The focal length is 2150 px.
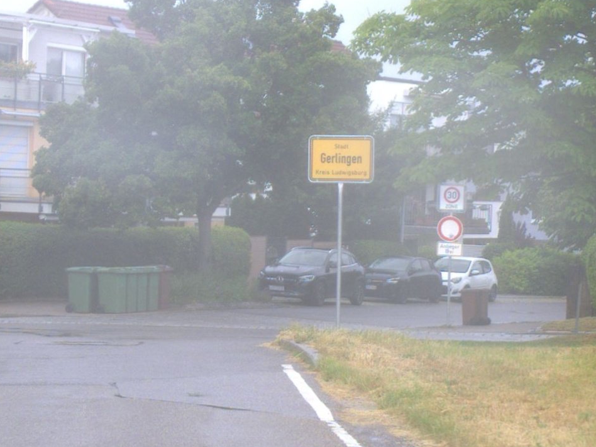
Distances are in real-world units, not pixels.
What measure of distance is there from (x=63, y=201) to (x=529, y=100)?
33.8 meters

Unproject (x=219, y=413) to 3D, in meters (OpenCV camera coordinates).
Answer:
(-0.60, 1.45, 16.49)

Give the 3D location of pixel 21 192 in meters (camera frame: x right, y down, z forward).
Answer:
(-8.07, -0.91, 62.63)

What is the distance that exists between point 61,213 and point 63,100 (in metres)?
4.59

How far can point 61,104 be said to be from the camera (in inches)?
2548

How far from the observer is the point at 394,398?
1776 centimetres

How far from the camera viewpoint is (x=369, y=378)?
63.9 ft

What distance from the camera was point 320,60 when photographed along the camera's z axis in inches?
2200

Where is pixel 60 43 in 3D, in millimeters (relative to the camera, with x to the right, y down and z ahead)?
(-7714, -5820, 69845)

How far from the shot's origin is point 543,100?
97.2 ft

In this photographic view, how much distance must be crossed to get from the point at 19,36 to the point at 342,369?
48.9m

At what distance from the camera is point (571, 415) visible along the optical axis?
16.0 m

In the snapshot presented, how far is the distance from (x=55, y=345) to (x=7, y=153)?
3768 centimetres

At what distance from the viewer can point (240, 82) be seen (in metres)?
51.9

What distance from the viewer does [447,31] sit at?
103ft

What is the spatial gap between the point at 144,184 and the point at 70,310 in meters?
3.80

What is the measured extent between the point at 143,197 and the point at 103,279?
2898mm

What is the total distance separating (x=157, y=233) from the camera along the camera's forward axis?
58460 mm
